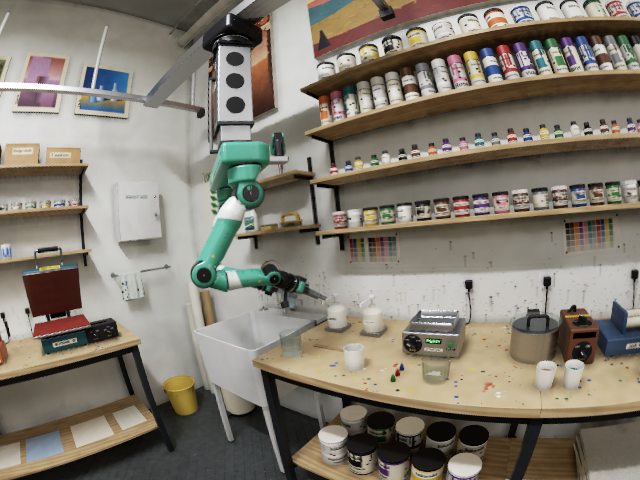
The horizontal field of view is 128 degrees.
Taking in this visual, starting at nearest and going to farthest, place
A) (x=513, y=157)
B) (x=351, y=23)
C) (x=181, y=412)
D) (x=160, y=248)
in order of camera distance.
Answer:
(x=513, y=157), (x=351, y=23), (x=181, y=412), (x=160, y=248)

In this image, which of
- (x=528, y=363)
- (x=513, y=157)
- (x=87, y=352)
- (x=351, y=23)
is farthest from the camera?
(x=351, y=23)

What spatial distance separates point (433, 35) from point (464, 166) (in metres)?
0.719

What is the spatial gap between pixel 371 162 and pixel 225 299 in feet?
5.467

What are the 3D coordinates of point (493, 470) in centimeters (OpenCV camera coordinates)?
(78.5, 104.3, 83.0)

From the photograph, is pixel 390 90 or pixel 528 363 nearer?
pixel 528 363

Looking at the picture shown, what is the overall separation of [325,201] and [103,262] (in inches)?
68.88

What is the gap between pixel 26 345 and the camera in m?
1.049

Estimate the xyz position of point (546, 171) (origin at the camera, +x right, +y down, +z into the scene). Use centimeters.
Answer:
(97.0, -29.3, 93.7)

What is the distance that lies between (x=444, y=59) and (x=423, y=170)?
57.1cm

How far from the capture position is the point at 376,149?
140.4 centimetres

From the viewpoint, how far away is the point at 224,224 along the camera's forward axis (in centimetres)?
88.6

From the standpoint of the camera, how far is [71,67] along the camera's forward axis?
1420mm

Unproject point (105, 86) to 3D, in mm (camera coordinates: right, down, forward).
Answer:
(-1807, -1293, 1697)

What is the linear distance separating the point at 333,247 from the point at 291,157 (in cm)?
62.2

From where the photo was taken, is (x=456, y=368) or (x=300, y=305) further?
(x=300, y=305)

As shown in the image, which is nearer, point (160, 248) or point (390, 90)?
point (390, 90)

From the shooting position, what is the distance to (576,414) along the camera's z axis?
42.7 centimetres

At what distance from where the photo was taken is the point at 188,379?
2.067 m

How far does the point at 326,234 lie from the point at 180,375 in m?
1.984

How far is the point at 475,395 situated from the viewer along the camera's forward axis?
0.648 meters

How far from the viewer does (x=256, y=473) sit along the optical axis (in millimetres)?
1266

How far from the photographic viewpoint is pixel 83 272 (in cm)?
162.6
